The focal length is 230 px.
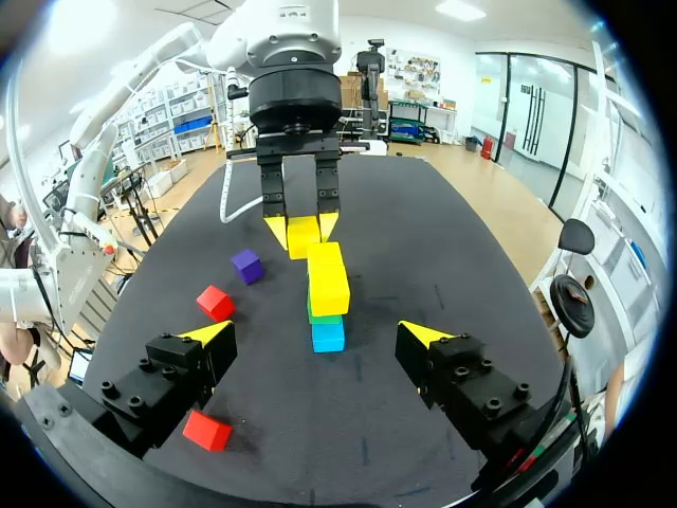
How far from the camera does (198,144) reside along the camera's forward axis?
11.641ft

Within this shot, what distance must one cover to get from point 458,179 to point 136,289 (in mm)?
2913

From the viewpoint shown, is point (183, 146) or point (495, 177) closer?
point (495, 177)

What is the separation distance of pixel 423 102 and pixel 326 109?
4506 mm

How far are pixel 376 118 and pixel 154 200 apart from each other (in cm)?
286.5

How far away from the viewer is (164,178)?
2.277 metres

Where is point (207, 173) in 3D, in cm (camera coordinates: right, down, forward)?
(-158.3, -100.4, 262.9)

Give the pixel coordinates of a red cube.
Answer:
(207,430)

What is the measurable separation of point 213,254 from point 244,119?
2.049 meters

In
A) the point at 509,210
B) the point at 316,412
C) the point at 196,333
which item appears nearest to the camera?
the point at 196,333

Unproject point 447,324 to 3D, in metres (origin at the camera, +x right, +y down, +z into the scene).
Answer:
(0.147, 0.092, 0.227)

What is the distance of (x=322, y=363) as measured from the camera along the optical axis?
0.204 meters

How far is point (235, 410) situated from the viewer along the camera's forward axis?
0.161m

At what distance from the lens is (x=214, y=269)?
308 millimetres

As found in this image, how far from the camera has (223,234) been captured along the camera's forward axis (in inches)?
14.67

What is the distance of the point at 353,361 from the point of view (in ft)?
0.672

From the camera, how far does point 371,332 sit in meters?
0.229

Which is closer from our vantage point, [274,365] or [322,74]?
[322,74]
